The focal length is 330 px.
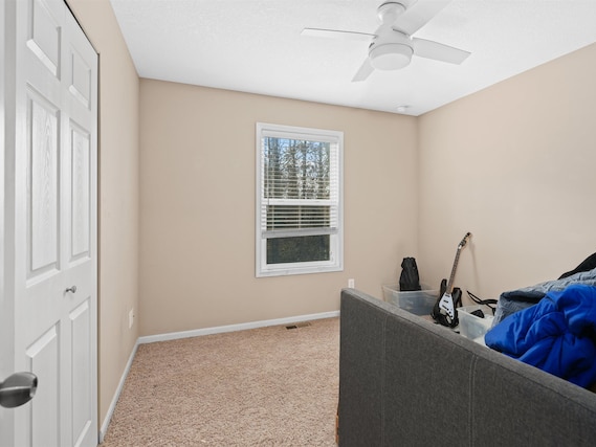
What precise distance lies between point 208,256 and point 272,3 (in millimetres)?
2251

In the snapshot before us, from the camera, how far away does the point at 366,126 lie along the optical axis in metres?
3.99

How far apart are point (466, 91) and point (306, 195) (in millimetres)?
1977

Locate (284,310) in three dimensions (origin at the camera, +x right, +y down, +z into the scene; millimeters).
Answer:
(-148, 954, 3618)

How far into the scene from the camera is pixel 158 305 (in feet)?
10.3

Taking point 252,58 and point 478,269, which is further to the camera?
point 478,269

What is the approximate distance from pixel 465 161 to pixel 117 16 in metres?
3.37

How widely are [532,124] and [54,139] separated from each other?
3413 mm

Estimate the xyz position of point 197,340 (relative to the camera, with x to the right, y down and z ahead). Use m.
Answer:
(-0.96, 1.12, 3.14)

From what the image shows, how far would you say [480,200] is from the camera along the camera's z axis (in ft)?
11.2

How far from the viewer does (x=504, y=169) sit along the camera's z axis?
314cm

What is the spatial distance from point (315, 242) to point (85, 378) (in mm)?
2642

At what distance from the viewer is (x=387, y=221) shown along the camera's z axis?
410 centimetres

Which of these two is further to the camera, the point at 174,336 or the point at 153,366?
the point at 174,336

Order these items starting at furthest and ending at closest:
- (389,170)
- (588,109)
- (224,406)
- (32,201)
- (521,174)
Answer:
(389,170) → (521,174) → (588,109) → (224,406) → (32,201)

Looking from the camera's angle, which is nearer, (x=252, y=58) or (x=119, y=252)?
(x=119, y=252)

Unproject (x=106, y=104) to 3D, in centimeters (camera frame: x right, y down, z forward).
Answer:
(-109, -68, 189)

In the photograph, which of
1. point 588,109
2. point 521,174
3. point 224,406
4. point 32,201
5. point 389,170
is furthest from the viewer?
point 389,170

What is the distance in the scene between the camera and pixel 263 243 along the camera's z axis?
141 inches

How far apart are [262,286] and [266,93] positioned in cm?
203

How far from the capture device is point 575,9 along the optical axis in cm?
203

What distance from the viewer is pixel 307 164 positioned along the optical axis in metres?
3.77

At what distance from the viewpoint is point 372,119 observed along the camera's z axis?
4028mm
